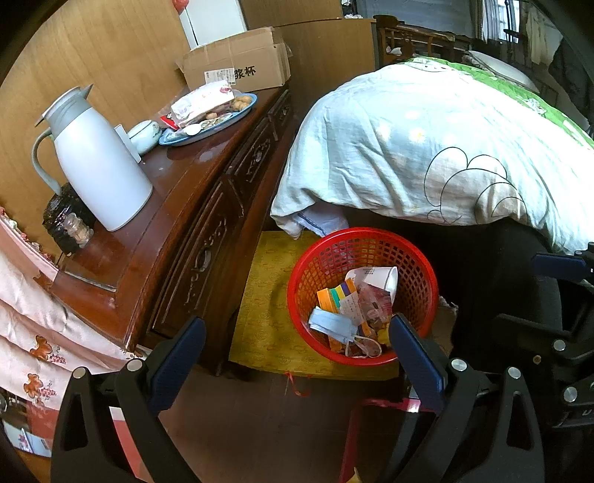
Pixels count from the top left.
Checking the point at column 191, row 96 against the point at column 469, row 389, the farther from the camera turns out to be the point at column 191, row 96.
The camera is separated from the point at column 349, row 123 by 23.2 centimetres.
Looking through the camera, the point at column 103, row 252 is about 32.7 centimetres away.
